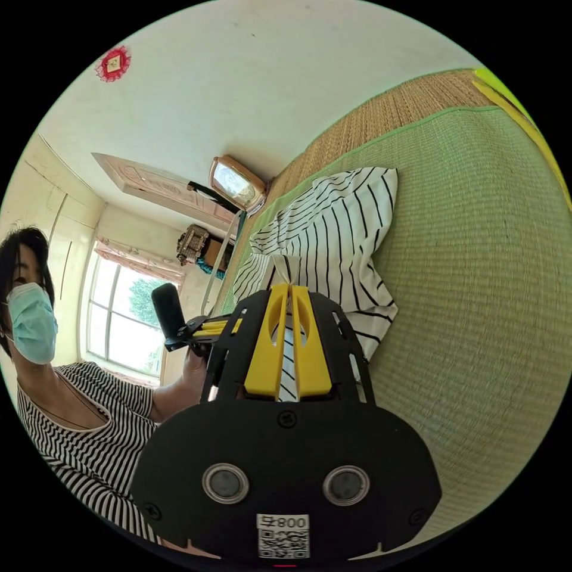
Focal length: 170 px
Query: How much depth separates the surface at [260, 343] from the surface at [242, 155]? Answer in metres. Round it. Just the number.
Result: 0.61
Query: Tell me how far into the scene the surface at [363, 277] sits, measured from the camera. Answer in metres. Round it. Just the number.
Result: 0.19
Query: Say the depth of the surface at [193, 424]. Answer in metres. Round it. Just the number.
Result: 0.04
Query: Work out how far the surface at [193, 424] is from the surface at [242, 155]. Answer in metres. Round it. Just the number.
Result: 1.01
